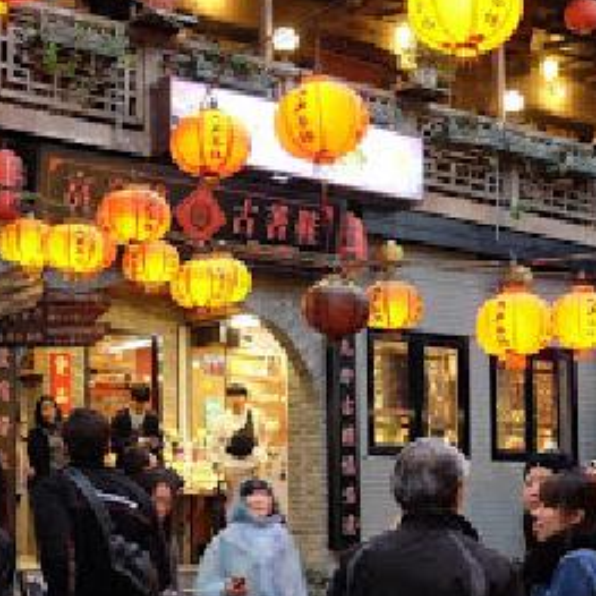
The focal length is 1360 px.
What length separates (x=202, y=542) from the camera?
1768 centimetres

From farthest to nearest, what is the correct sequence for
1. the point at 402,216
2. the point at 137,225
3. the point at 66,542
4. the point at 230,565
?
the point at 402,216 > the point at 137,225 > the point at 230,565 > the point at 66,542

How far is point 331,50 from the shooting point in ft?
69.4

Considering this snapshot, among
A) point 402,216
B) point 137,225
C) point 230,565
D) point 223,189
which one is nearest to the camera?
point 230,565

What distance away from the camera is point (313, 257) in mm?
17576

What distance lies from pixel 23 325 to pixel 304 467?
580 cm

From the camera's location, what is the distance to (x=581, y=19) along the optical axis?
20.1m

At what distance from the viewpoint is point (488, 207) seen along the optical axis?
20.1 m

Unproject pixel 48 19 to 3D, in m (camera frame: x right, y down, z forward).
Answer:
(-2.73, -3.03, 15.28)

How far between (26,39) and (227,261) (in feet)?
10.8

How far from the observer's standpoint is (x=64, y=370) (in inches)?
693

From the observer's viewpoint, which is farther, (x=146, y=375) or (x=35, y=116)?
(x=146, y=375)

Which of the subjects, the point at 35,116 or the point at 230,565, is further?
the point at 35,116

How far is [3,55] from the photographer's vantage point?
1494 cm

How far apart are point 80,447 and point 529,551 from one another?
217 centimetres

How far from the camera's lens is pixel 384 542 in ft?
14.6

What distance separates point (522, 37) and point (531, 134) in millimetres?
3117

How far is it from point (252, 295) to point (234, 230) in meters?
1.07

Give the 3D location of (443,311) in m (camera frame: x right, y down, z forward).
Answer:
(2.17, 0.21, 20.46)

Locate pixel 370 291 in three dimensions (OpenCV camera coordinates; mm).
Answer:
(890, -74, 16794)

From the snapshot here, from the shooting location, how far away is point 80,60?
51.0 feet

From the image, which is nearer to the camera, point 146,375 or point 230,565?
point 230,565

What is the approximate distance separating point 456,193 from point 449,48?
9.16 metres
